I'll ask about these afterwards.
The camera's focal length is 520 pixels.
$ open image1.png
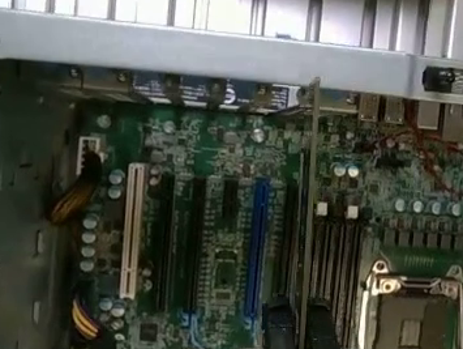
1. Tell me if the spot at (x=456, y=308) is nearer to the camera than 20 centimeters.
No.
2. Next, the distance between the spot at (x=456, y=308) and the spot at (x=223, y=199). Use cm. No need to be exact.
19
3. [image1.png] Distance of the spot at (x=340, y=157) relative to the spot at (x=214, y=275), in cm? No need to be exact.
12
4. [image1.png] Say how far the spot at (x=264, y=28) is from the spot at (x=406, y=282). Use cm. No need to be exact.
20
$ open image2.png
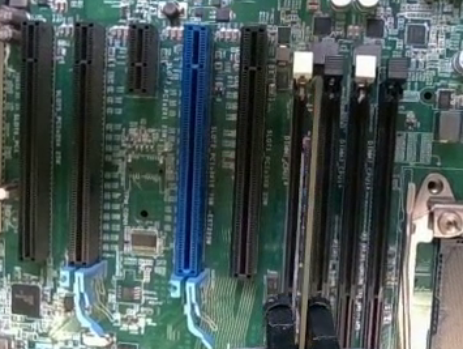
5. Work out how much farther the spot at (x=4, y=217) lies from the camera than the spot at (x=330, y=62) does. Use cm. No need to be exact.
4
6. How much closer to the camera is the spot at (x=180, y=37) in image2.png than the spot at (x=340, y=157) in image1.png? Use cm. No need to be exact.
15
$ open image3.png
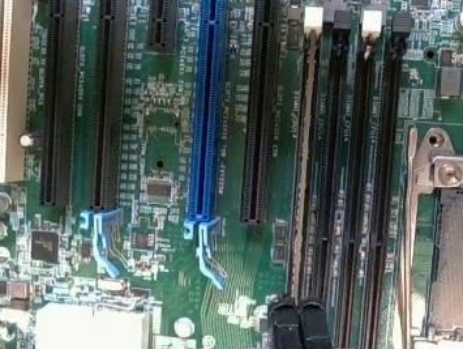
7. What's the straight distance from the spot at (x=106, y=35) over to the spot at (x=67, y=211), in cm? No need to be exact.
7
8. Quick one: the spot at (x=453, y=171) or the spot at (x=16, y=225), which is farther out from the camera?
spot at (x=16, y=225)
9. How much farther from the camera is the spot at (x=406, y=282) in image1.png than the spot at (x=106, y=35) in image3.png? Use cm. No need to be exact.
15
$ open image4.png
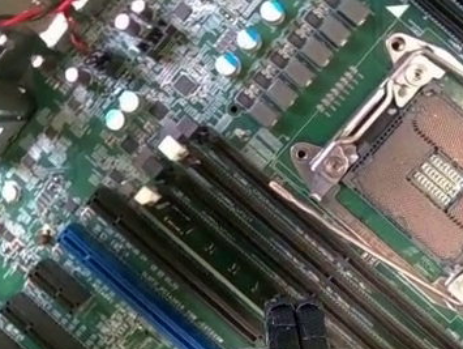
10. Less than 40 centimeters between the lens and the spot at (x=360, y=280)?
Yes.
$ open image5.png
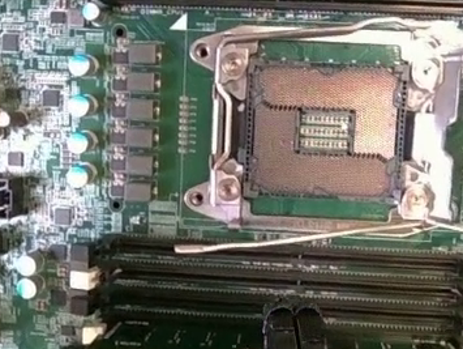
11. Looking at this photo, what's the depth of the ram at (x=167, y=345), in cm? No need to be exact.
18
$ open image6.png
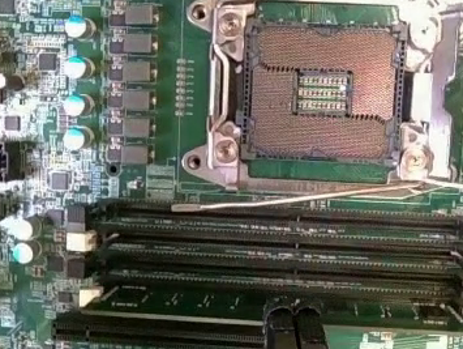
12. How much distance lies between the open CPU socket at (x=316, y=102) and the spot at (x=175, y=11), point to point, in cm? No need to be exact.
6
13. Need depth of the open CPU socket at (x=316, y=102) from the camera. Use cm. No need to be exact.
19
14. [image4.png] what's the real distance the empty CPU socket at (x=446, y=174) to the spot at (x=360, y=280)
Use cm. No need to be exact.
5
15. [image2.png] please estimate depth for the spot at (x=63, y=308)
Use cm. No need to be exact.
21
